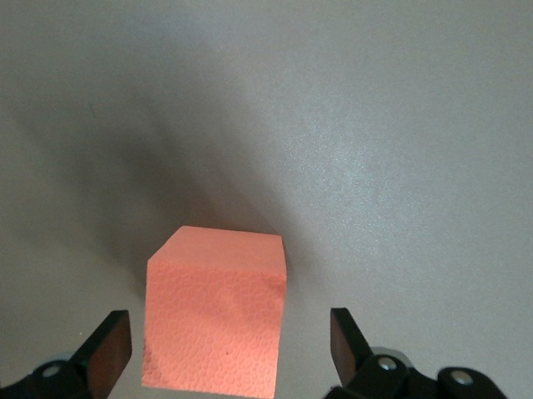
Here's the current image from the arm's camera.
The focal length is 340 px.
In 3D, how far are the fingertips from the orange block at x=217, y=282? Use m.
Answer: The straight-line distance between the gripper tips and the orange block at x=217, y=282 is 0.034 metres.
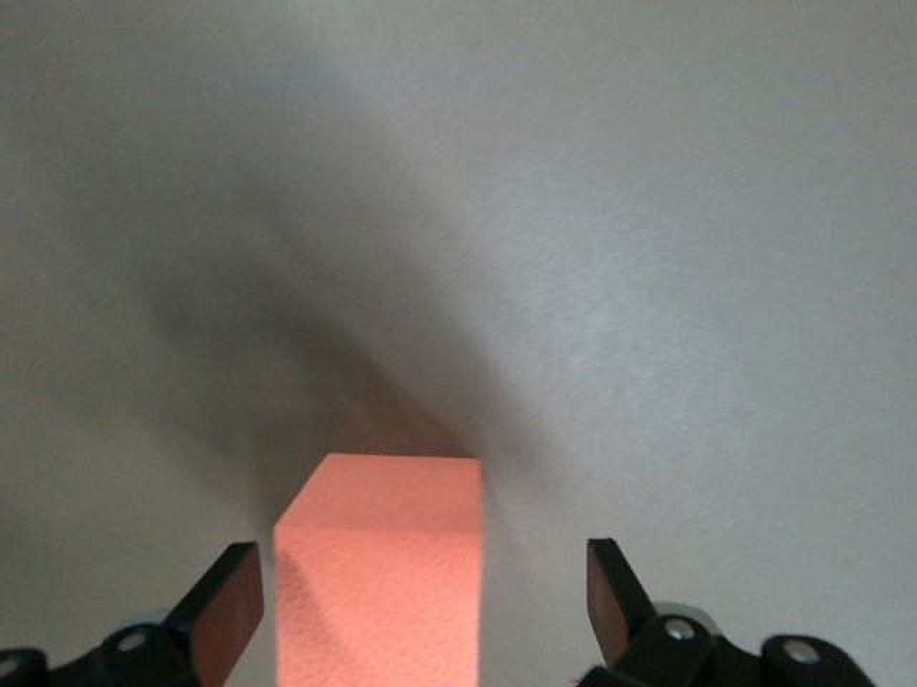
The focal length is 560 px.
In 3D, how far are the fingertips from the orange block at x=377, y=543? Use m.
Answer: The straight-line distance between the gripper tips and the orange block at x=377, y=543 is 0.018 metres.
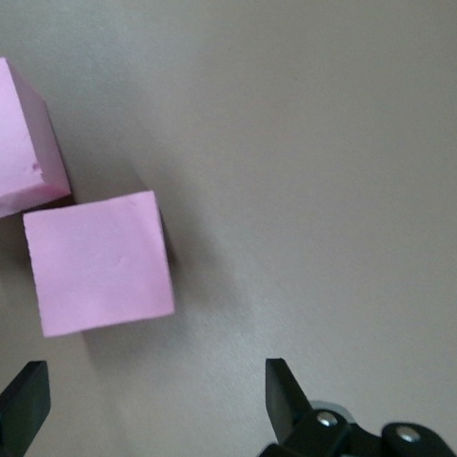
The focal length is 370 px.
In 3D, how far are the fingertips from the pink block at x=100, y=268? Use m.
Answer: The straight-line distance between the gripper tips and the pink block at x=100, y=268 is 0.051 metres.
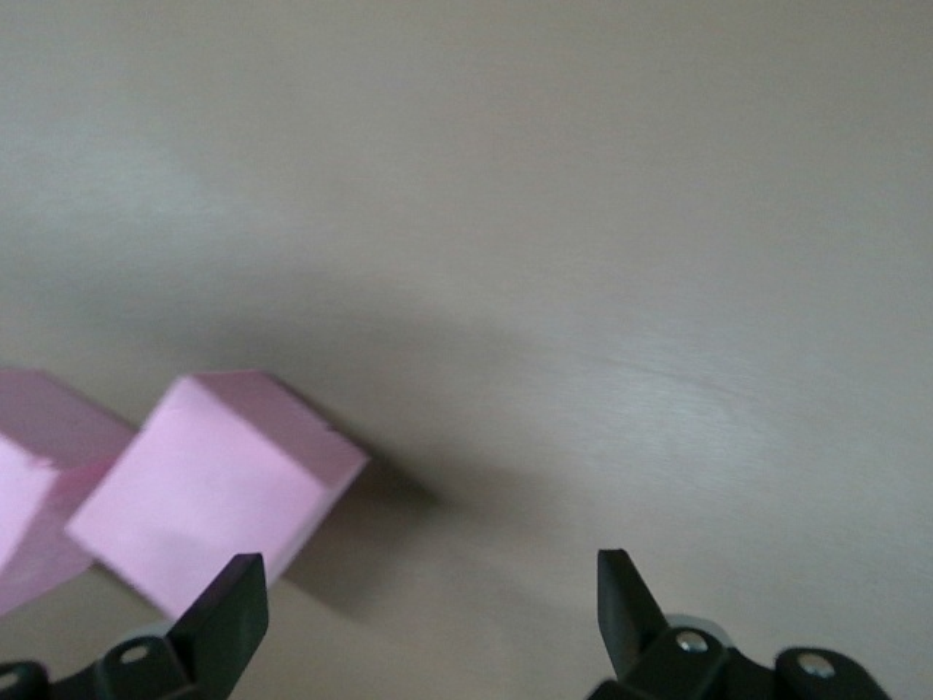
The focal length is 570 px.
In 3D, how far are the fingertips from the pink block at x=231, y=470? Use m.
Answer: The straight-line distance between the gripper tips and the pink block at x=231, y=470 is 0.069 metres.
